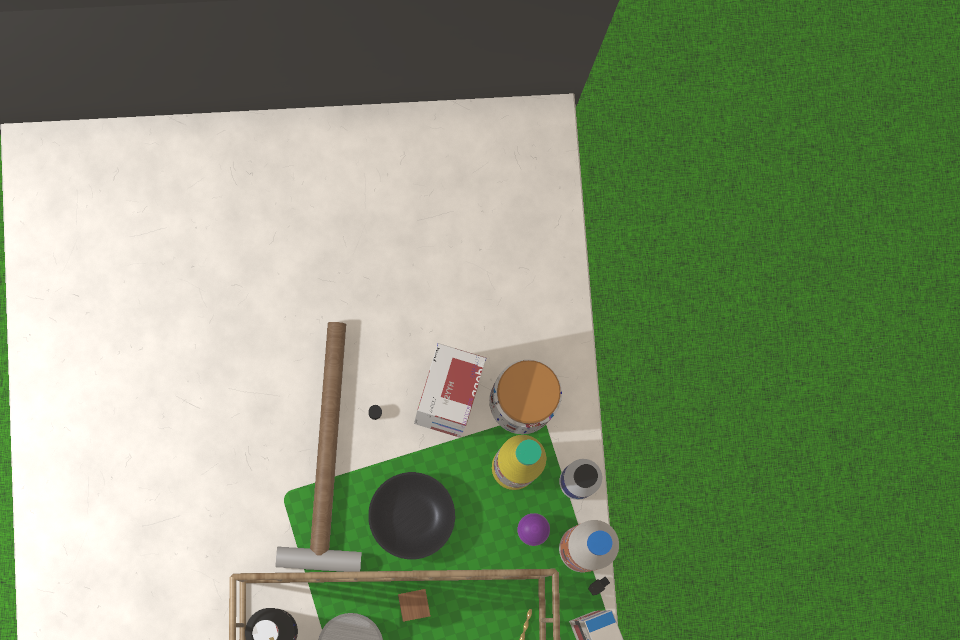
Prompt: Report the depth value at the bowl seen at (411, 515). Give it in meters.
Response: Depth: 2.46m.

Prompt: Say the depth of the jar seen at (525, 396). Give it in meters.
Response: Close to 2.38m.

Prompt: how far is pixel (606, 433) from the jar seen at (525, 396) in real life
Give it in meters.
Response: 0.78m or so.

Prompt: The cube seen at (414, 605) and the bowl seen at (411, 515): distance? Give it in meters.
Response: ~0.12m

